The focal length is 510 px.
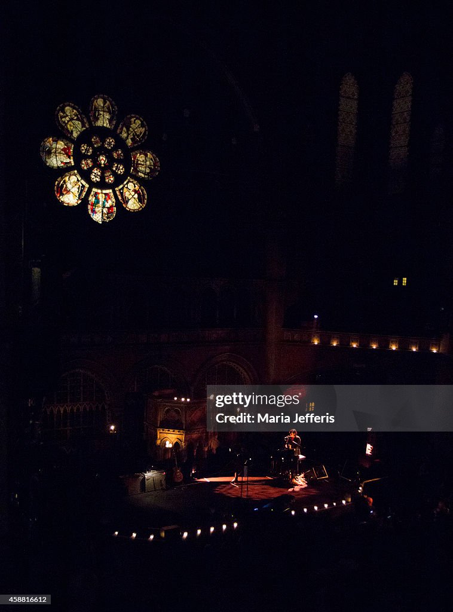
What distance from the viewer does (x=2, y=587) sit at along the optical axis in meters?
8.60

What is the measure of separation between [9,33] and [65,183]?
406 inches

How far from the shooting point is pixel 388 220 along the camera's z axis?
69.5 feet

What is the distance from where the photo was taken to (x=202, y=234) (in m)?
21.1

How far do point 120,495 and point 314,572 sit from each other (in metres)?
7.64

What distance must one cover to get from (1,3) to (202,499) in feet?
42.8

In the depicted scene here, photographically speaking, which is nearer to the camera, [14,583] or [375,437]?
[14,583]

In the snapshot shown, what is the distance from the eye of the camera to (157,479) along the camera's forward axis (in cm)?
1589

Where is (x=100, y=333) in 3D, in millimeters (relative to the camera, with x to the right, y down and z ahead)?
(-4565, 982, 18562)

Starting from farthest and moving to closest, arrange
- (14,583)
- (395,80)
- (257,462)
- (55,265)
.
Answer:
(395,80) > (257,462) > (55,265) > (14,583)

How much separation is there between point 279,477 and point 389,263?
9984mm

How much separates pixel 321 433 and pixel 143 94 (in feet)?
49.4

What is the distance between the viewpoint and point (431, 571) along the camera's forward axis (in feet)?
27.9

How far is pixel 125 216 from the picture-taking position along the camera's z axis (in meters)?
19.7

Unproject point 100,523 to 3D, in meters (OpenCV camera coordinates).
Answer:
(-2.78, 4.77, 11.29)

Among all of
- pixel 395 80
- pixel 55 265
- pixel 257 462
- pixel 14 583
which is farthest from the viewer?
pixel 395 80

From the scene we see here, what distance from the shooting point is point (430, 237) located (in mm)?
20250

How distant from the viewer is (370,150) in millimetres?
21906

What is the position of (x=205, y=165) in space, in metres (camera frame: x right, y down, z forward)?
(-0.86, -5.72, 20.91)

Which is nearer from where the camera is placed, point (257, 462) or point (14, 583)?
point (14, 583)

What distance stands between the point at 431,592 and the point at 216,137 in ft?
58.1

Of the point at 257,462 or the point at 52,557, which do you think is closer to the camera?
the point at 52,557

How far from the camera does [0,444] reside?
8.77m
